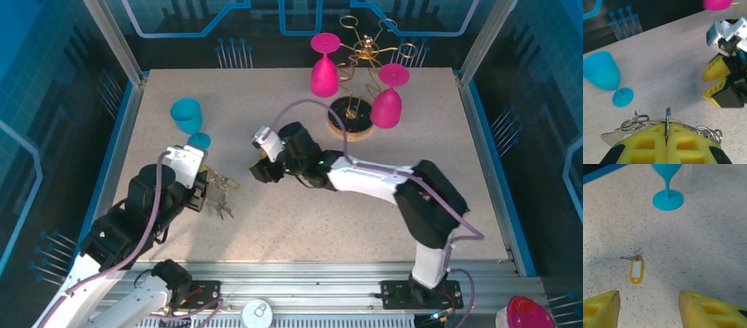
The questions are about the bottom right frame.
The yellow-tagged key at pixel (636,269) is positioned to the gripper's left.
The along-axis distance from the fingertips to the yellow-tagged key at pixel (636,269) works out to 13 cm.
